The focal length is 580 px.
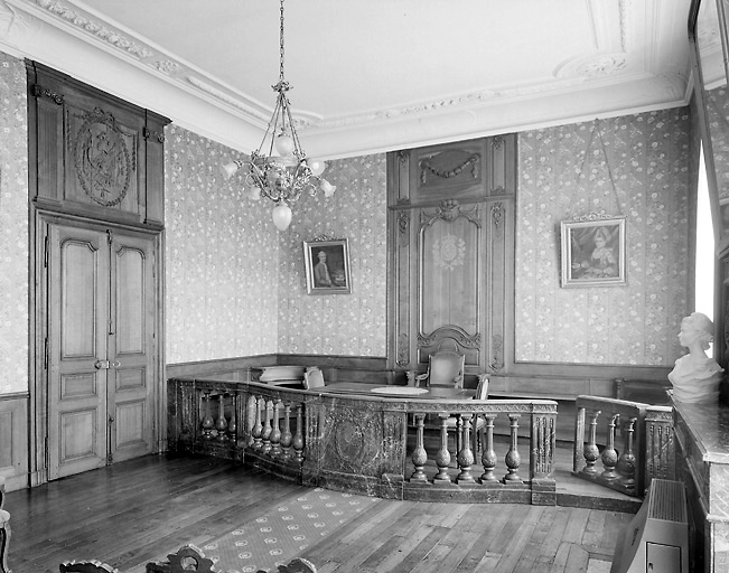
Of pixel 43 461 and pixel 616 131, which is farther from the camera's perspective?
pixel 616 131

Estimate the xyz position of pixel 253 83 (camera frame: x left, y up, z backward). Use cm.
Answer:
(142, 260, -740)

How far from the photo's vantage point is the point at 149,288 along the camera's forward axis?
726 cm

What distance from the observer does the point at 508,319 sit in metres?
8.13

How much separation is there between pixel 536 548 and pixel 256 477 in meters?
3.05

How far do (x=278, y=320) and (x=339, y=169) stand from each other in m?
2.74

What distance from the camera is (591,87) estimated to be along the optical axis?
748 cm

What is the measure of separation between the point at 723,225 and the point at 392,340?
18.6 feet

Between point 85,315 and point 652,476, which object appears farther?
point 85,315

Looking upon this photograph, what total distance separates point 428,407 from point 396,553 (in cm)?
151

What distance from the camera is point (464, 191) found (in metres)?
8.47

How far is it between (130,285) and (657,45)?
661cm

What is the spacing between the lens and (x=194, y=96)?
25.1ft

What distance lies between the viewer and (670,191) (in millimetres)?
7273

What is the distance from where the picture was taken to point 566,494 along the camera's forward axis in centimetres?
523

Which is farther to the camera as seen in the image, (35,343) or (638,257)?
(638,257)

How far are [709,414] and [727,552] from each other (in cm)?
100

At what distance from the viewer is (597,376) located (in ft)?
24.9

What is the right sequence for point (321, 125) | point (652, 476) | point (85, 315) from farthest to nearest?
point (321, 125)
point (85, 315)
point (652, 476)

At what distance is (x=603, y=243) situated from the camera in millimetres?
7539

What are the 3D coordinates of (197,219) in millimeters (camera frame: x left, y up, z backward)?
(2330, 930, -8070)

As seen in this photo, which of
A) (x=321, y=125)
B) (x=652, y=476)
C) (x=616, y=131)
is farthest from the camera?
(x=321, y=125)

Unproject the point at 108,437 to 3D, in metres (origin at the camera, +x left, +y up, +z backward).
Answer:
(2.94, -1.72, -6.62)
